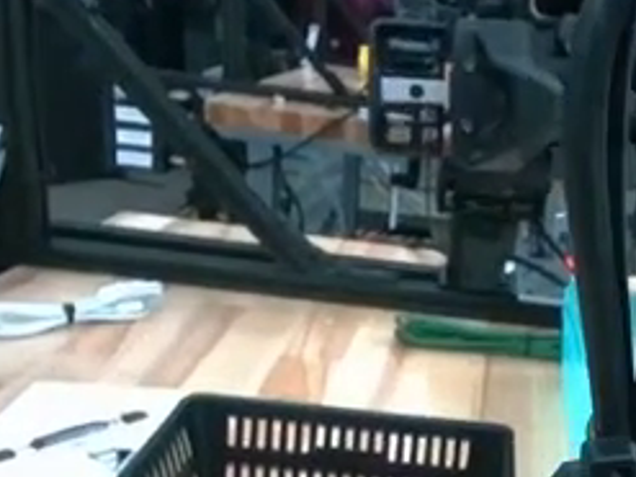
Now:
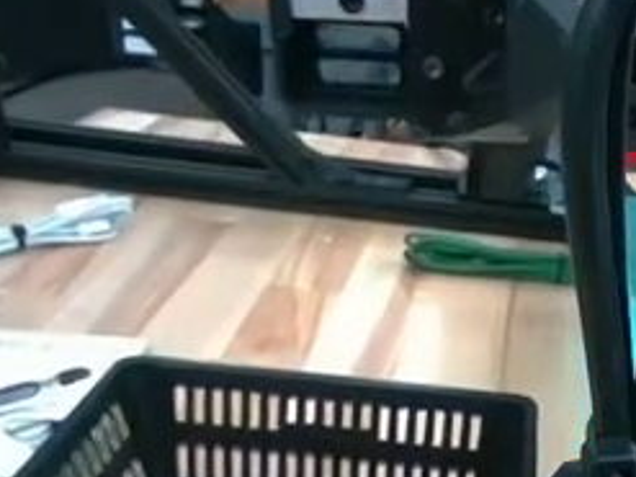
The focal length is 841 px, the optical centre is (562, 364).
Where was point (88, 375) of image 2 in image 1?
[147, 415]
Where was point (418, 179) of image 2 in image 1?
[403, 272]
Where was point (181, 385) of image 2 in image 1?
[233, 416]
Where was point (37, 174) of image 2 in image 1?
[73, 264]
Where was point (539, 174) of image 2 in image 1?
[508, 268]
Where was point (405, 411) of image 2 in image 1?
[409, 437]
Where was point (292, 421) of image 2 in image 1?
[320, 445]
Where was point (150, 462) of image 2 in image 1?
out of view
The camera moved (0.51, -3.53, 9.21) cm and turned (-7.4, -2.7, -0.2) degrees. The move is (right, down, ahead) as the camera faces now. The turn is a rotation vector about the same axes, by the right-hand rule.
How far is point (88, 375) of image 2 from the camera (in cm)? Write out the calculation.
In image 1: (147, 415)
Lens distortion: small
Without the rotation = (147, 415) rotated by (7.4, 2.7, 0.2) degrees = (195, 305)
Disparity in x = 195 - 88 = 107 px
Pixels from centre = 195 - 562 = -367 px
Depth = (focal length * move right - pixels from centre * move ahead) / disparity = (841 * 0.51 - (-367) * 9.21) / 107 = (428.91 - (-3380.07)) / 107 = 3808.98 / 107 = 35.6 cm
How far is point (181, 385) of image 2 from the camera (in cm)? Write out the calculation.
In image 1: (233, 416)
Lens distortion: small
Without the rotation = (233, 416) rotated by (7.4, 2.7, 0.2) degrees = (278, 306)
Disparity in x = 278 - 181 = 97 px
Pixels from centre = 278 - 562 = -284 px
Depth = (focal length * move right - pixels from centre * move ahead) / disparity = (841 * 0.51 - (-284) * 9.21) / 97 = (428.91 - (-2615.64)) / 97 = 3044.55 / 97 = 31.4 cm
